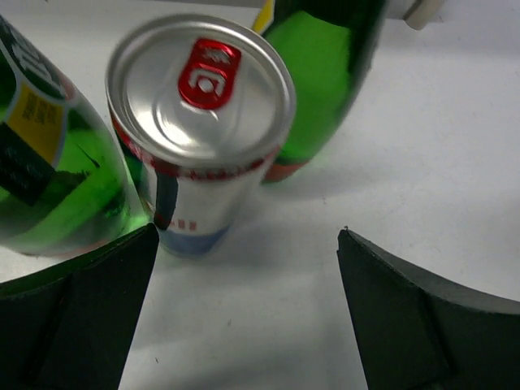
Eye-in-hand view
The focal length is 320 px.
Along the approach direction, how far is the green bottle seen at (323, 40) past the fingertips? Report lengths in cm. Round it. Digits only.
4
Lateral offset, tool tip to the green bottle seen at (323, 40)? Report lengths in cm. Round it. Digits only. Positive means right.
+3
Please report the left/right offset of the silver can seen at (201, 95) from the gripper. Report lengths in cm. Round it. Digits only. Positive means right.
-1
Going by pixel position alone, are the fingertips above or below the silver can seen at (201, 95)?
below
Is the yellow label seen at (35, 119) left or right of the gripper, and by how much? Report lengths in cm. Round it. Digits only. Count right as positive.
-6
